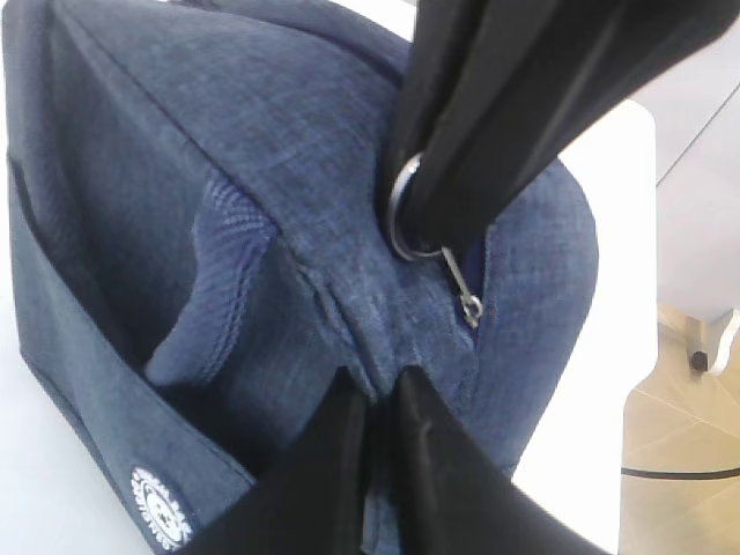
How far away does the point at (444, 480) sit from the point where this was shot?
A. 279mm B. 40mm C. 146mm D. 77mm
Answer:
D
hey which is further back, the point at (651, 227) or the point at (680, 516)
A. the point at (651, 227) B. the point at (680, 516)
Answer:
B
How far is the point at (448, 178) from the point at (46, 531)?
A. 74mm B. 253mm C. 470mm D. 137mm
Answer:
B
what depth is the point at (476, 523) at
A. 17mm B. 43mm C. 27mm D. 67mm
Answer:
D
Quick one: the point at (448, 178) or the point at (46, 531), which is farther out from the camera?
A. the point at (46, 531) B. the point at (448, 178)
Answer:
A
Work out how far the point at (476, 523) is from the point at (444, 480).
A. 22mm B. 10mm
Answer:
B
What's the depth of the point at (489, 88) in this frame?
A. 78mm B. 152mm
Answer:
A
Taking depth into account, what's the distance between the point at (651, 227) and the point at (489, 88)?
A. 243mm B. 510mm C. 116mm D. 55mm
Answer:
B
